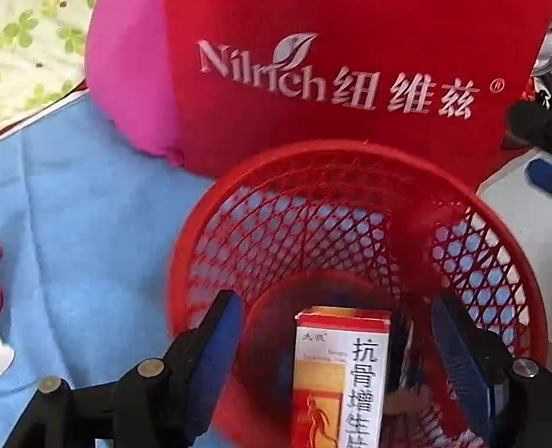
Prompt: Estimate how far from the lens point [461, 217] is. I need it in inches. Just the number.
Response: 10.2

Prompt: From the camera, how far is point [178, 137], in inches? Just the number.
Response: 17.1

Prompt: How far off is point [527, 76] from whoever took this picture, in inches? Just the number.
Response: 9.3

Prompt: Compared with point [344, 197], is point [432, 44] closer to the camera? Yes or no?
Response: yes

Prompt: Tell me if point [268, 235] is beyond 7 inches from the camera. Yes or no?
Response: yes

